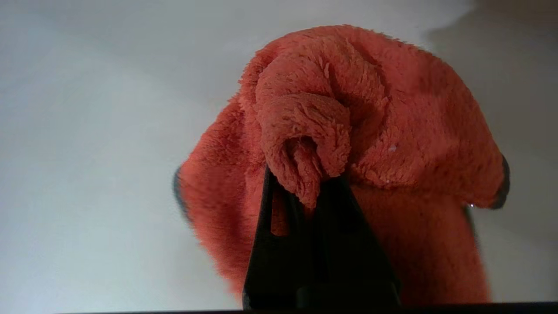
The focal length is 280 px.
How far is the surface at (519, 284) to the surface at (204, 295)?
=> 13.9 cm.
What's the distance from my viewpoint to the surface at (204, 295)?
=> 13.0 cm.
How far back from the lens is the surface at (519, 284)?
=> 12.0 cm.
